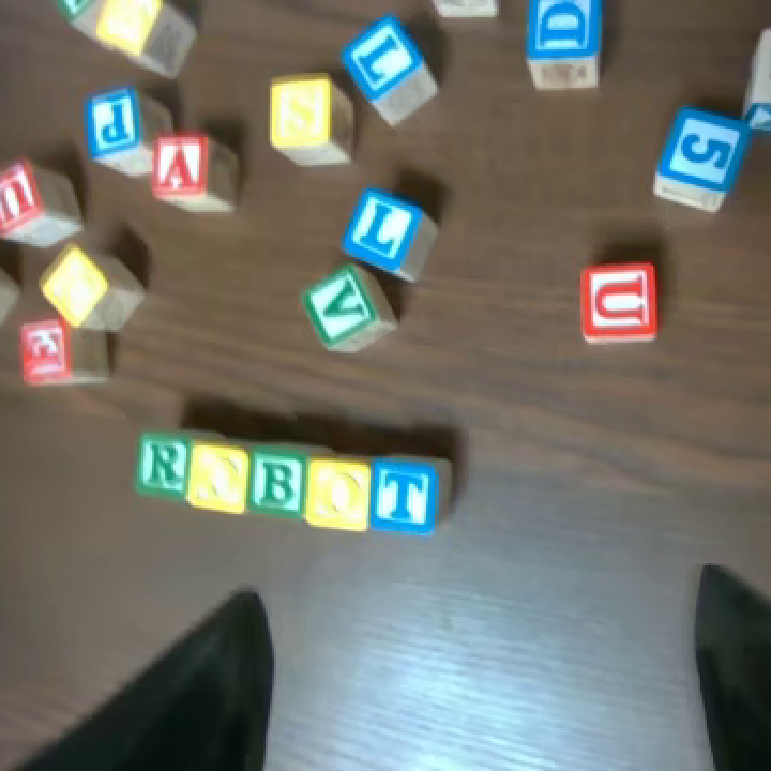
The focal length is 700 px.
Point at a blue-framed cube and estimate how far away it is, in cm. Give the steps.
Pixel: (390, 234)
Endpoints: (377, 266), (404, 201)
Span in the image = sqrt((404 - 377)^2 + (266 - 201)^2) = 70 px
True span: about 3.1 cm
Distance = focal length * true span / span in the image = 700 * 3.1 / 70 = 31.0 cm
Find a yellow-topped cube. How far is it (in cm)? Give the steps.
Pixel: (337, 478)
Endpoints: (335, 527), (342, 459)
Span in the image = sqrt((342 - 335)^2 + (527 - 459)^2) = 68 px
True span: about 3.1 cm
Distance = focal length * true span / span in the image = 700 * 3.1 / 68 = 31.9 cm
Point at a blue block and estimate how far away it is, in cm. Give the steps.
Pixel: (709, 138)
Endpoints: (694, 186), (714, 113)
Span in the image = sqrt((714 - 694)^2 + (186 - 113)^2) = 76 px
True span: about 3.0 cm
Distance = focal length * true span / span in the image = 700 * 3.0 / 76 = 27.6 cm
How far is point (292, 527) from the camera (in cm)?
35.2
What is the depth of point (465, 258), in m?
0.333
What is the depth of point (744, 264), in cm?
30.5
